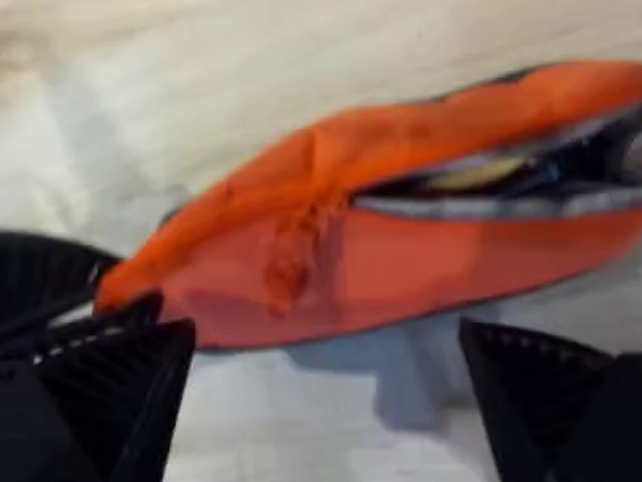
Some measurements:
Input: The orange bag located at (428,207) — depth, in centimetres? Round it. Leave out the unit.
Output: 19
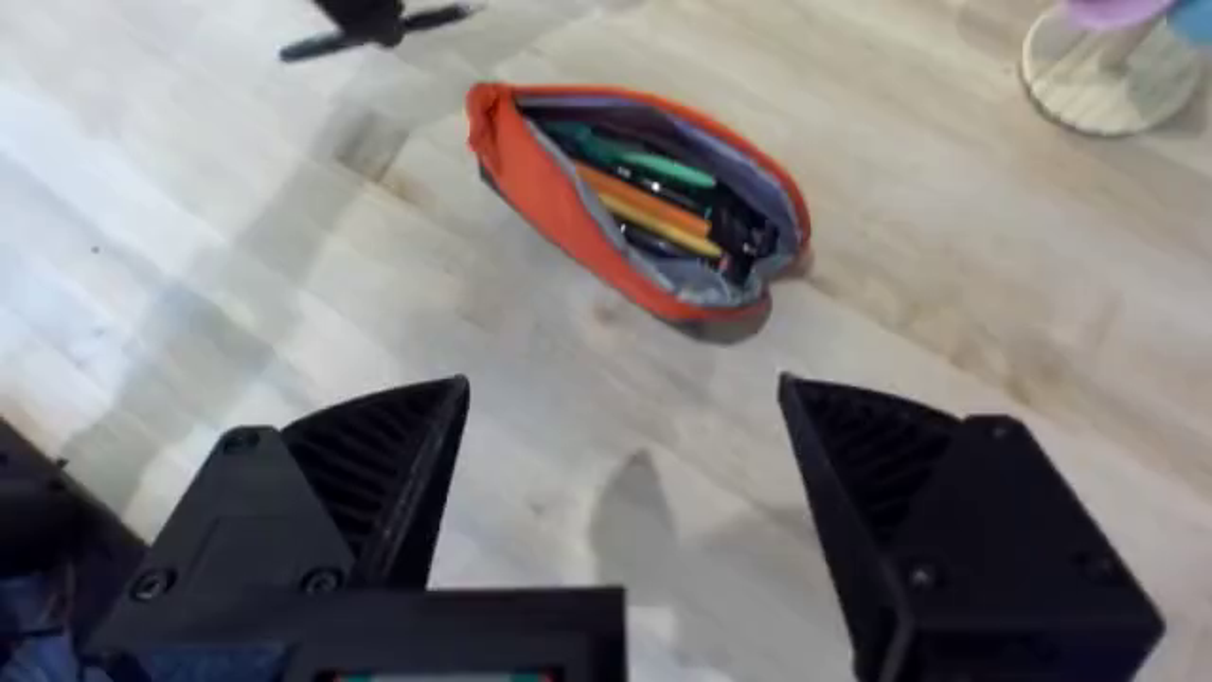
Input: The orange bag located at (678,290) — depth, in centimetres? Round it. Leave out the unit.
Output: 39
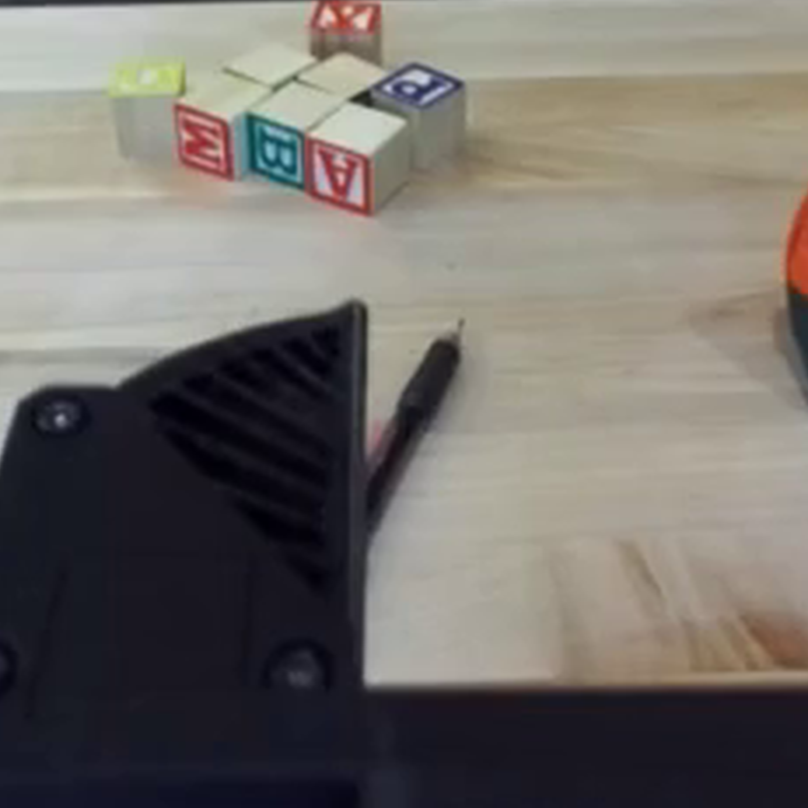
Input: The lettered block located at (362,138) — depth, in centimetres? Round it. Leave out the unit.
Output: 50
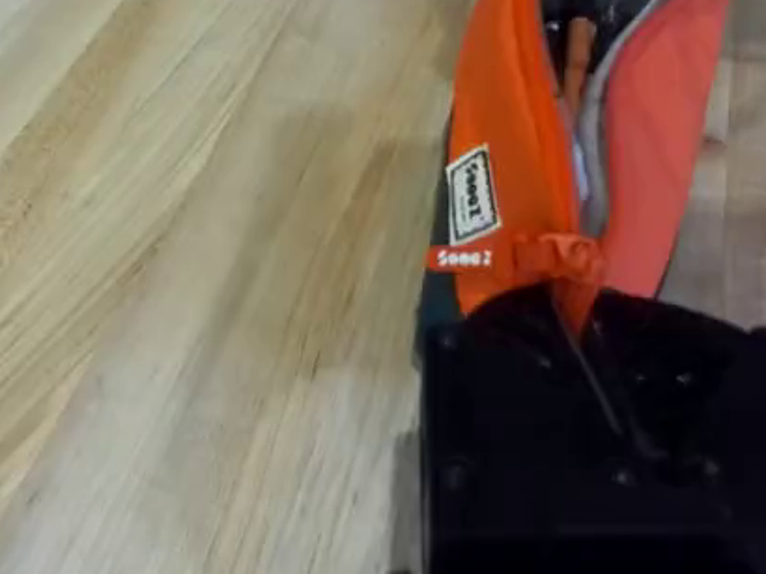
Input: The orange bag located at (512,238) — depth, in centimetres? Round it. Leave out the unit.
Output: 20
